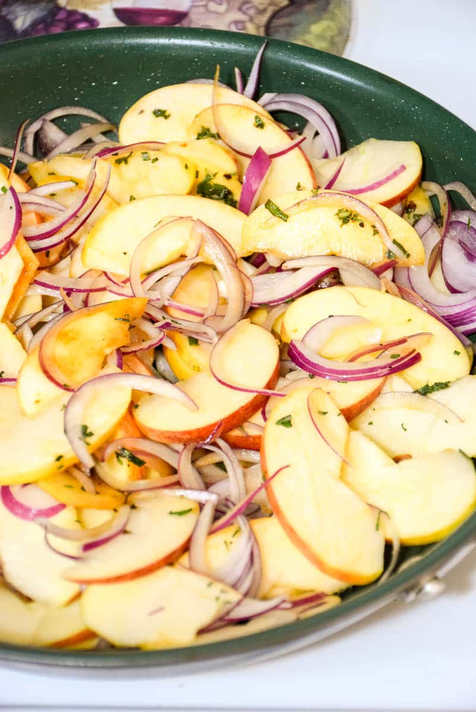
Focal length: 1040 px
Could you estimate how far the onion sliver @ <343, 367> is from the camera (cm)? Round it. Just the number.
38
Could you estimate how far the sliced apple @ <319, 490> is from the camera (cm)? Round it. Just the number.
35
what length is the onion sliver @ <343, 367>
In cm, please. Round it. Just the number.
5
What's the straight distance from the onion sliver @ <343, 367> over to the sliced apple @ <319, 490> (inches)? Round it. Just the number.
2
